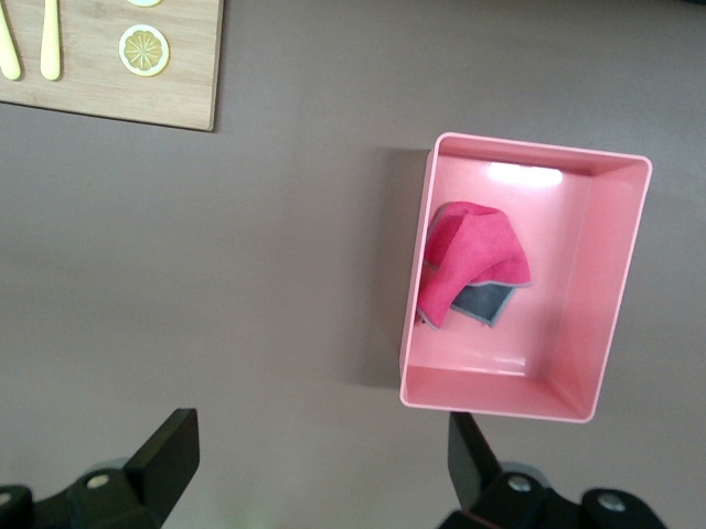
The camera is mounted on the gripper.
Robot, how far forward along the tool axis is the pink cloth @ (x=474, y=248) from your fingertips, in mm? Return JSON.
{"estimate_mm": 359}
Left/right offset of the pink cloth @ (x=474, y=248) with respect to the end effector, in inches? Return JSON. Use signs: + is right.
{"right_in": 6.2}
